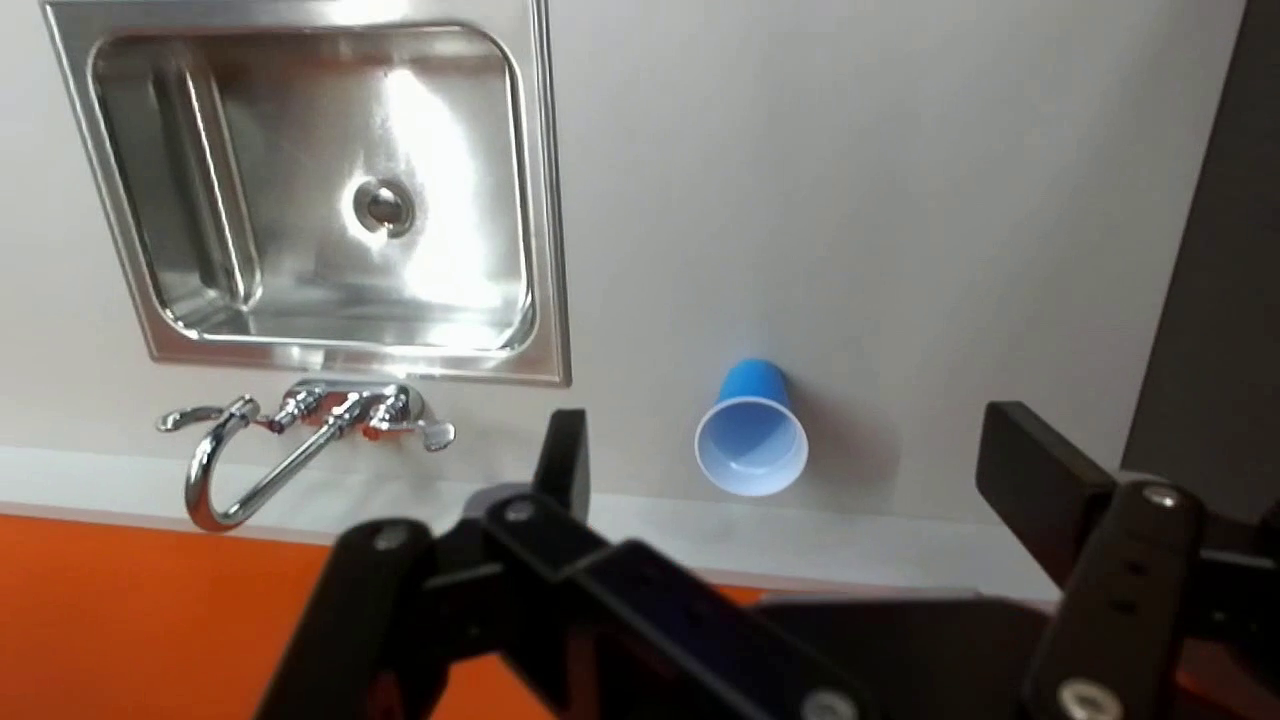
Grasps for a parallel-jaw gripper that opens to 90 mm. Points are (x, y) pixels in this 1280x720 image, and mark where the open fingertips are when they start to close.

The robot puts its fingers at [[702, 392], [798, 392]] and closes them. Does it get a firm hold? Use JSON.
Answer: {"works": true}

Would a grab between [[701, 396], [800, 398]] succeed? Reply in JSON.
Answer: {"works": true}

